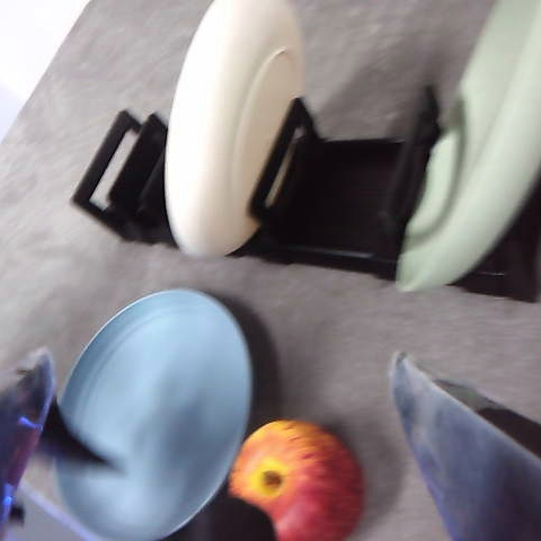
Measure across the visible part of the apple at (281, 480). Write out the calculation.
Actual size ~ 7.7 cm
Edges: (229, 480), (363, 480)
Apparent size = 363 - 229 = 134 px
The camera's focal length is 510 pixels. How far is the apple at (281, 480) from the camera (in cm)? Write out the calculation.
Depth = focal length * actual size / apparent size = 510 * 7.7 / 134 = 29.3 cm
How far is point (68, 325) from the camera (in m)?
0.542
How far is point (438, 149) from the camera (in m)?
0.365
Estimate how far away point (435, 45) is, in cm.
44.4
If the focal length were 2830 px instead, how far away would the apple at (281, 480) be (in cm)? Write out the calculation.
Depth = focal length * actual size / apparent size = 2830 * 7.7 / 134 = 162.6 cm
